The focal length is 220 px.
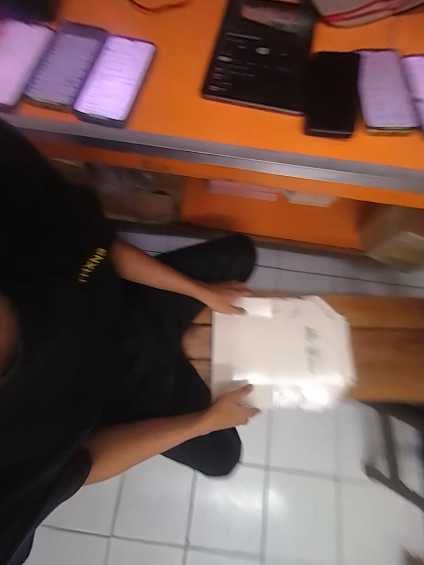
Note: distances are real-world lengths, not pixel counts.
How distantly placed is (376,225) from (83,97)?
1027 millimetres

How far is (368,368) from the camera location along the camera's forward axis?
620 millimetres

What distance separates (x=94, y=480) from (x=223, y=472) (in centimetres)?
34.1

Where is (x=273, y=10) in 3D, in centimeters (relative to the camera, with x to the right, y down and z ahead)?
(11.1, -49.2, 39.4)

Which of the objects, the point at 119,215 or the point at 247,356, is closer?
the point at 247,356

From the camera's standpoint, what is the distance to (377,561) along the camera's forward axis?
3.113 ft

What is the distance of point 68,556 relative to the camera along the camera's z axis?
40.27 inches

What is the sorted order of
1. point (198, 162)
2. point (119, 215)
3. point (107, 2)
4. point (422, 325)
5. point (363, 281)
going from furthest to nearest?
point (363, 281), point (119, 215), point (422, 325), point (107, 2), point (198, 162)

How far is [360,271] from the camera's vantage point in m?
1.20

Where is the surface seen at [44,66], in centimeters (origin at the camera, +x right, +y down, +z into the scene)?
(-26.1, -33.8, 34.1)

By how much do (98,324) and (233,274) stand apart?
1.112 ft

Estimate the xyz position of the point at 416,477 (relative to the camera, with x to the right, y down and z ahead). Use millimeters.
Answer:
(877, 834, 935)

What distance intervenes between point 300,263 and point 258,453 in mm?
918

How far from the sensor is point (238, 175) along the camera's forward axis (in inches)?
13.63

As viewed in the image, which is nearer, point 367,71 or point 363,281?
point 367,71

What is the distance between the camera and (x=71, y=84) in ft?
1.10

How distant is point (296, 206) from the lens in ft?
3.11

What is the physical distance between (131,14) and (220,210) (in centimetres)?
56.2

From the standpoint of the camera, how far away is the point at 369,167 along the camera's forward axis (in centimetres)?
31.8

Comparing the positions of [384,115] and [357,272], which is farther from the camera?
[357,272]

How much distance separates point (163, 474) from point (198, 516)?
0.22m

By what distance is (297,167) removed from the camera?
316 mm

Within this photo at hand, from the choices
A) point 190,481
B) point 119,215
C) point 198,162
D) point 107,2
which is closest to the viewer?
point 198,162
